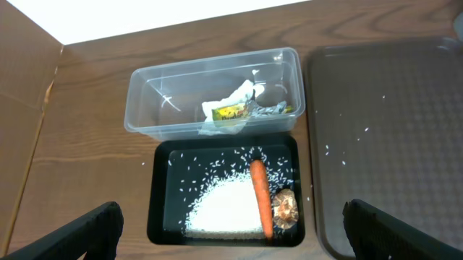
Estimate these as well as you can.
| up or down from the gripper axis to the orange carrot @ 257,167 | down |
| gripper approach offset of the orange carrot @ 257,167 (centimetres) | 27.7 |
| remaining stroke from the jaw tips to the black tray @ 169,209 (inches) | 10.5 |
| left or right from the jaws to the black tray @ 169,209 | left |
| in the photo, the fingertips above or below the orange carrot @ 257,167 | below |
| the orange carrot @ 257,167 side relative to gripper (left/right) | right |
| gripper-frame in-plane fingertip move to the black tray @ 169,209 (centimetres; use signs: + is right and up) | -12.2, -26.3 |
